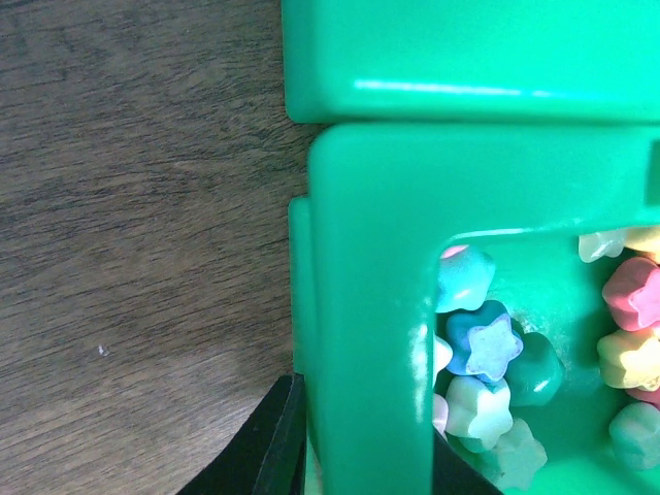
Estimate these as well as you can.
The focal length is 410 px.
- Depth to the point at 553,127, please. Roughly is fine.
- roughly 6 centimeters
- Depth to the point at 89,221, please. Roughly is fine.
- roughly 10 centimeters
- Depth to the point at 233,164, please. Roughly is fine.
- roughly 10 centimeters
- Depth to the point at 560,378, please. Roughly is fine.
- roughly 13 centimeters
